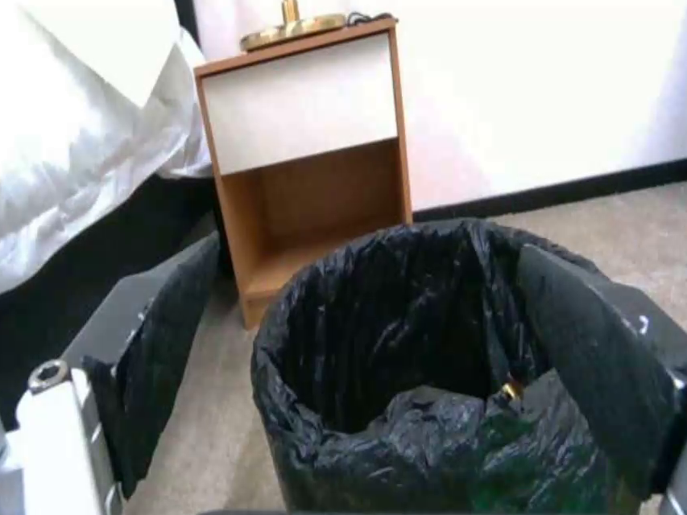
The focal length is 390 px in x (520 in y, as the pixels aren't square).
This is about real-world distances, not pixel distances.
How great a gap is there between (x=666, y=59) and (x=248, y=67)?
1054 mm

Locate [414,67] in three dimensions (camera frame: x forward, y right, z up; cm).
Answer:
(105.2, 18.9, 38.2)

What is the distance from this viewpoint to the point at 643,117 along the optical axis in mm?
1059

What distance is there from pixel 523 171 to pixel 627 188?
0.965ft

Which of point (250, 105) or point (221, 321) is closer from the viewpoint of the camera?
point (250, 105)

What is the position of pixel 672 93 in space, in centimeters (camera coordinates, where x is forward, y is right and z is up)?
(103.9, 86.4, 32.3)

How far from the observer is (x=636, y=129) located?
3.509ft

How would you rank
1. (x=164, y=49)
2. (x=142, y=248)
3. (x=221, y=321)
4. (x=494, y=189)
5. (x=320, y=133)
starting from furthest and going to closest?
(x=494, y=189)
(x=221, y=321)
(x=320, y=133)
(x=142, y=248)
(x=164, y=49)

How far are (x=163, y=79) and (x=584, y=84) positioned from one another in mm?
1028

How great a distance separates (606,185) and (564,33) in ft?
1.12

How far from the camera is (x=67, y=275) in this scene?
0.49 metres

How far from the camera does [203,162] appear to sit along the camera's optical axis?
84.7 cm

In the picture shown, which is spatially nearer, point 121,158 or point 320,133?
point 121,158

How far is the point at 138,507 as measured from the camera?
0.57 m

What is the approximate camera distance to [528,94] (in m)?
1.06

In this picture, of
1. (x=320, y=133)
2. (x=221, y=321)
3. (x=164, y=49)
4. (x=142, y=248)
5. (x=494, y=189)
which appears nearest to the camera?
(x=164, y=49)

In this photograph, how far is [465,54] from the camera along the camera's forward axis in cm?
103.7

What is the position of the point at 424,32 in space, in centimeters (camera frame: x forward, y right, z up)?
(102.6, 21.0, 44.1)

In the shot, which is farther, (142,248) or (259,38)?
(259,38)

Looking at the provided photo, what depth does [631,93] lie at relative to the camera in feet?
3.42

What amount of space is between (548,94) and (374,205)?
1.689 feet

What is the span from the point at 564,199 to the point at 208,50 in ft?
3.42

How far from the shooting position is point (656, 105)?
1.05m
